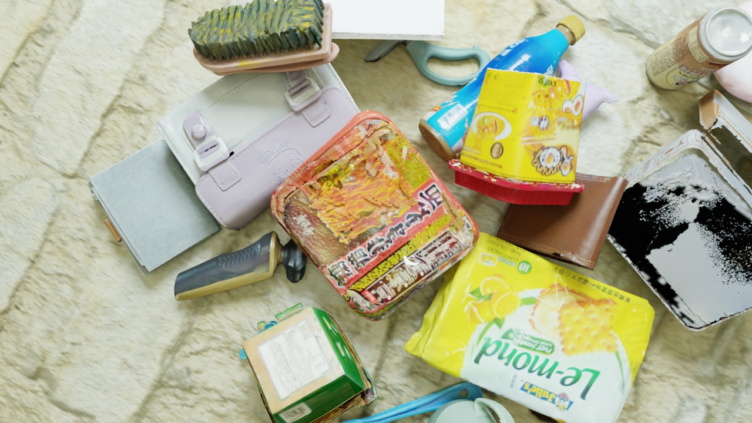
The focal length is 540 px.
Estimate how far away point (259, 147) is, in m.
0.56
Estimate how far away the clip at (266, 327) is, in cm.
62.6
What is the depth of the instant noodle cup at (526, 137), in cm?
55.7
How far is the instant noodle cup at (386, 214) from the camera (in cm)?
59.0
